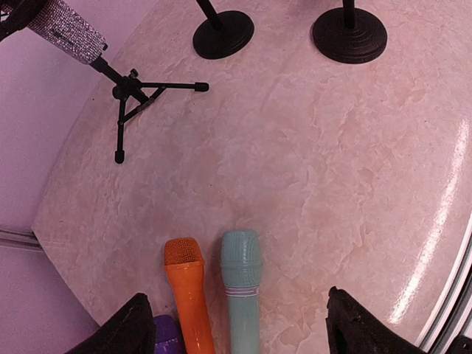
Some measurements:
Starting from the centre of the picture, which direction leads away from the stand @ (349, 35), right or left?
Answer: left
Suppose the picture is rotated 270 degrees counterclockwise. Is the stand @ (349, 35) then in the top or bottom half?
Answer: bottom
